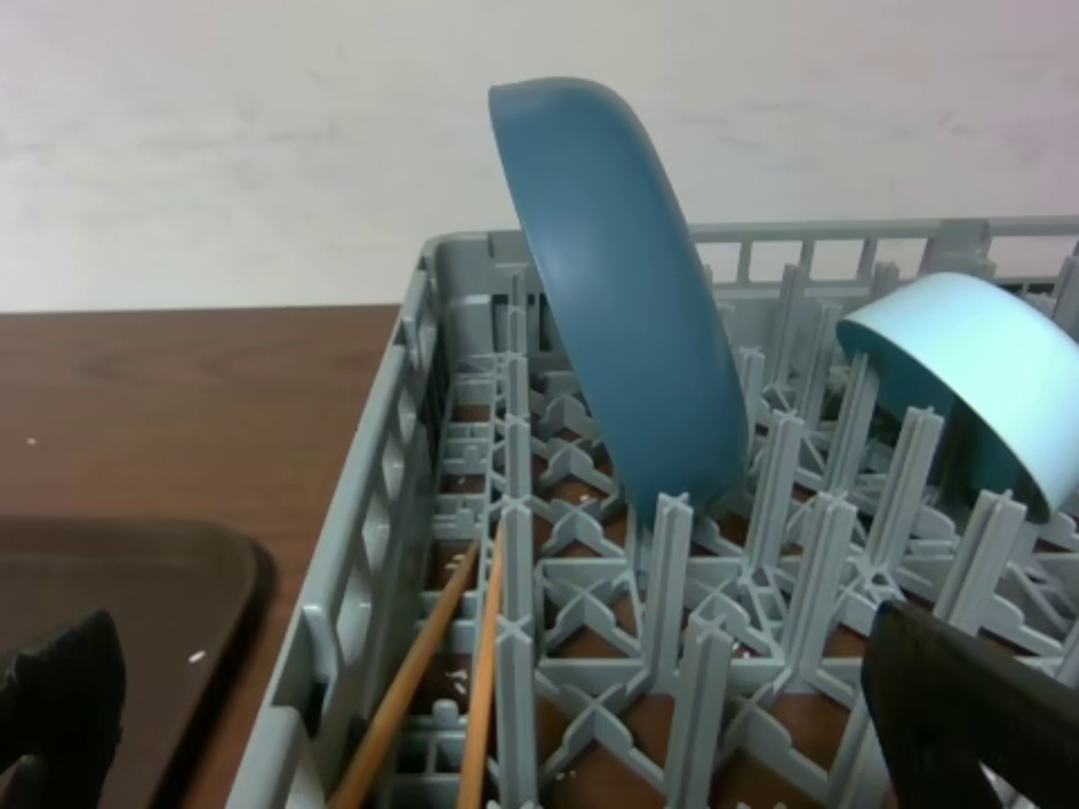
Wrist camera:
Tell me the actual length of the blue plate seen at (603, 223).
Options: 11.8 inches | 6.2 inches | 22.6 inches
6.2 inches
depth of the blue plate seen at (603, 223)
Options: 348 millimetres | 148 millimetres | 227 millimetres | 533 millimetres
227 millimetres
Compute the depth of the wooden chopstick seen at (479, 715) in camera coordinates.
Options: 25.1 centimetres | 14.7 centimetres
25.1 centimetres
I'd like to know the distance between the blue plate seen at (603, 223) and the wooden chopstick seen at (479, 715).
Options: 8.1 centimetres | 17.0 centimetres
17.0 centimetres
